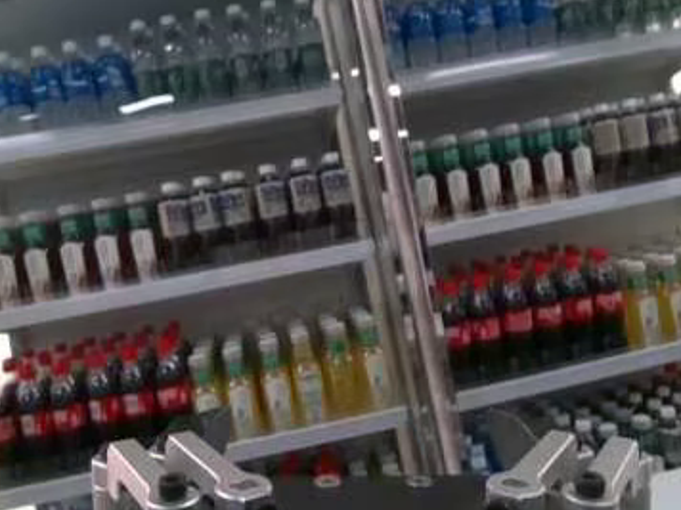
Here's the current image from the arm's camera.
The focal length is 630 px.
the point at [205, 90] → the point at [505, 339] length (feet): 2.8
distance camera to the point at [505, 339] (feet): 4.5
depth at the point at [205, 90] (feet): 4.5
depth at the point at [257, 411] (feet): 4.3
distance camera to the point at [176, 29] (feet): 4.5
range to the point at [184, 354] (feet): 4.4
the point at [381, 297] camera depth (feet): 4.3
the point at [176, 29]–the point at [257, 411] distance (feet): 2.7
